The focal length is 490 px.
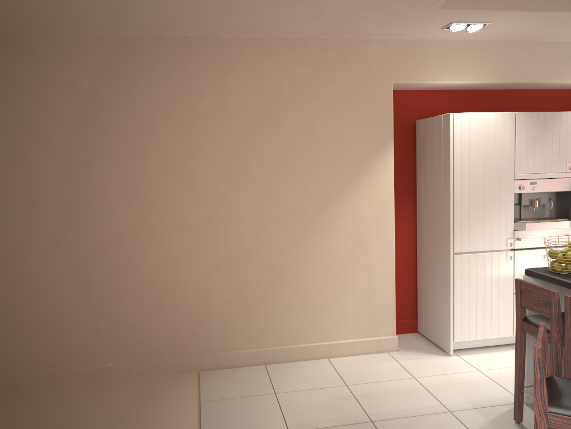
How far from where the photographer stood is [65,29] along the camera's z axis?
4.03 metres

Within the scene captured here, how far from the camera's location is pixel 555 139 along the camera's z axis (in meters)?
4.67

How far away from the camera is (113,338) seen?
439 centimetres

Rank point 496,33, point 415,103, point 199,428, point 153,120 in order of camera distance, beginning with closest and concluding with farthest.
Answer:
point 199,428 < point 153,120 < point 496,33 < point 415,103

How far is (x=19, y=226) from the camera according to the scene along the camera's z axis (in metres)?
4.18

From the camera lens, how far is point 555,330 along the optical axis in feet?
9.96

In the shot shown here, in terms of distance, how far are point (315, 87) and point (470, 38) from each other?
5.28 feet

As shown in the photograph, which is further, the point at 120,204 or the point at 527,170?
the point at 527,170

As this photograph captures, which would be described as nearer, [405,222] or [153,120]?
[153,120]

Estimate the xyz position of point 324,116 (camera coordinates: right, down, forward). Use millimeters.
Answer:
(358, -877, 4567)

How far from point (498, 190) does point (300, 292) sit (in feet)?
6.82

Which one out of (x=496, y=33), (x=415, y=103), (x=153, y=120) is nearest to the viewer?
(x=153, y=120)

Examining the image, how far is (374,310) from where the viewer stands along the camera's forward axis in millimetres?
4816

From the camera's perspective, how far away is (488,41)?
4796mm

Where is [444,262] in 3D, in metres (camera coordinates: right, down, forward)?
(1.51, 0.48, 4.70)

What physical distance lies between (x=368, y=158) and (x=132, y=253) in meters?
2.32

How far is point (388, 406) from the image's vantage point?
3.75 meters

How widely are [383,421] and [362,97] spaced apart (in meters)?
2.78

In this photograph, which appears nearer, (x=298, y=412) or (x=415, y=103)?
(x=298, y=412)

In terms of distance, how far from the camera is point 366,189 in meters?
4.70

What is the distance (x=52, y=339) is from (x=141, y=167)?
169 cm

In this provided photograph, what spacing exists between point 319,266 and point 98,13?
281cm

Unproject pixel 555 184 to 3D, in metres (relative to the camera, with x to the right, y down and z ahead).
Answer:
(2.57, -0.26, 4.72)
